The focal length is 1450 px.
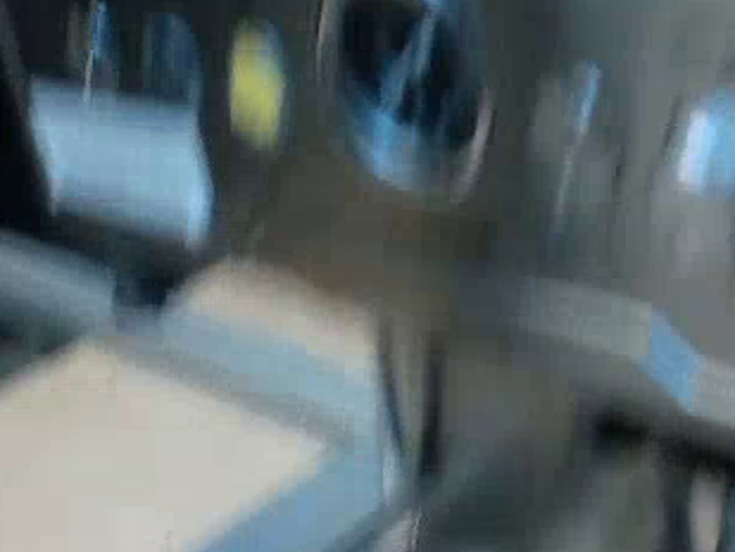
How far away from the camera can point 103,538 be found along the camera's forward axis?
2.203 feet

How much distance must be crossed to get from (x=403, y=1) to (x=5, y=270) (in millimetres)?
674

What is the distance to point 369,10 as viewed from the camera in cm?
27.9

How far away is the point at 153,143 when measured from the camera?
35.2 cm

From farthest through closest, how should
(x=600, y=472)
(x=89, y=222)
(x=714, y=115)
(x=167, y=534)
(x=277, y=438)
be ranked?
(x=277, y=438) → (x=167, y=534) → (x=600, y=472) → (x=89, y=222) → (x=714, y=115)

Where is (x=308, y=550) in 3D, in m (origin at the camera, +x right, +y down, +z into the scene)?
(-0.023, 0.105, 0.547)

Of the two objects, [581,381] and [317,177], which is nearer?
[581,381]

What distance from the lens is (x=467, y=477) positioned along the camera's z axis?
50.3 centimetres

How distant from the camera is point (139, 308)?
31.93 inches

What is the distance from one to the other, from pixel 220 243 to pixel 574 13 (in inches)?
5.17

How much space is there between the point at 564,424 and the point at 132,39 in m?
0.20

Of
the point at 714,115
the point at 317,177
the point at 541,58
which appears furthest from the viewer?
the point at 317,177

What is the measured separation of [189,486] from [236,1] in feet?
1.40

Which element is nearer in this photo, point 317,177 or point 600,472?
point 317,177

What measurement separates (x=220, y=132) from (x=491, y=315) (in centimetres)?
8.1

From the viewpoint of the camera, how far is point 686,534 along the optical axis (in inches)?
13.08

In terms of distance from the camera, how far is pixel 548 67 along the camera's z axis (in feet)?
0.83

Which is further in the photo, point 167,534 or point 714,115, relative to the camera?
point 167,534

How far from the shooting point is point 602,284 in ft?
0.86

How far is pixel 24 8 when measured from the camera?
14.44 inches

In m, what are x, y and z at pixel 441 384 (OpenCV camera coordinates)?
(0.025, 0.037, 0.493)

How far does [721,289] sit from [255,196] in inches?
4.81

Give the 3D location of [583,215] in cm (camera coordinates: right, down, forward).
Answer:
(3.9, -1.1, 26.0)
